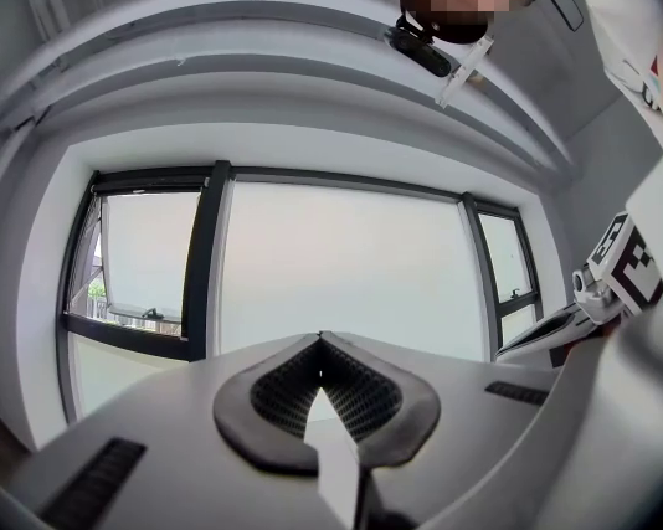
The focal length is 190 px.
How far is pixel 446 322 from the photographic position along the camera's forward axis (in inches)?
39.89

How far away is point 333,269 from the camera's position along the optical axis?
0.904 meters

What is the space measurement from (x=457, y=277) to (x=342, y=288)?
31.18 inches

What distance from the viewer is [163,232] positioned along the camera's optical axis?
0.781m

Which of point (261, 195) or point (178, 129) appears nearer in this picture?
point (178, 129)

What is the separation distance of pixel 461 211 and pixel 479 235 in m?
0.230

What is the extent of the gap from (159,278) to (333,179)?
3.667 feet

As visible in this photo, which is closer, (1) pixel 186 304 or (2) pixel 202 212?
(1) pixel 186 304

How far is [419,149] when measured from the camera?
78.7cm

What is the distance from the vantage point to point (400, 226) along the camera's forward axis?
1.068 meters

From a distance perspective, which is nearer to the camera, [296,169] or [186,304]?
[186,304]

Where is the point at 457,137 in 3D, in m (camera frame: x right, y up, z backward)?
(0.838, 0.800, -0.935)

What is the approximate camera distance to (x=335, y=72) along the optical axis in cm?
58.5

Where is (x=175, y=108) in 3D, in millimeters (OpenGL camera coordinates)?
(-698, 691, -505)

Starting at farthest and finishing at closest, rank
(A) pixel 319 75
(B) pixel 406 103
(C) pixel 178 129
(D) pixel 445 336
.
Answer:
(D) pixel 445 336 → (B) pixel 406 103 → (A) pixel 319 75 → (C) pixel 178 129

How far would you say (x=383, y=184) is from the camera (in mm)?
1041

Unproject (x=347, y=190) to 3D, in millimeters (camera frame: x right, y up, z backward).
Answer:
(94, 429, -1028)

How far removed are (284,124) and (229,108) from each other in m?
0.274

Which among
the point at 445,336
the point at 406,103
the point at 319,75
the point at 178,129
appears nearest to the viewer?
the point at 178,129

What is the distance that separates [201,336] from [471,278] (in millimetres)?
1546

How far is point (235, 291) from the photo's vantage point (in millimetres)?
765

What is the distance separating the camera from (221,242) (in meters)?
0.758

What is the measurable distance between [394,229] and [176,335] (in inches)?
46.96
